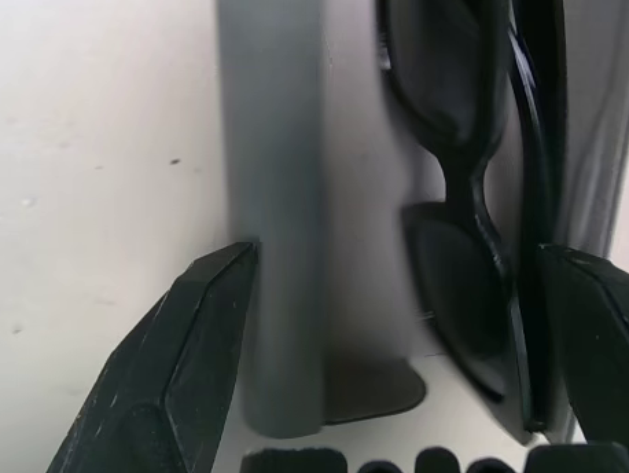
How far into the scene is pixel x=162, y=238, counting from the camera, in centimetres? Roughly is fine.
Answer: 14 centimeters
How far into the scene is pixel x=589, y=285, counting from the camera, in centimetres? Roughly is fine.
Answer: 10 centimeters
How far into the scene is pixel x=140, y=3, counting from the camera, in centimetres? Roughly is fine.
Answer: 12 centimeters
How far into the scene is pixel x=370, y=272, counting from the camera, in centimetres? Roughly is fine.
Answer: 16 centimeters
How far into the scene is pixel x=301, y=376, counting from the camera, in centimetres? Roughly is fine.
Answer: 15 centimeters
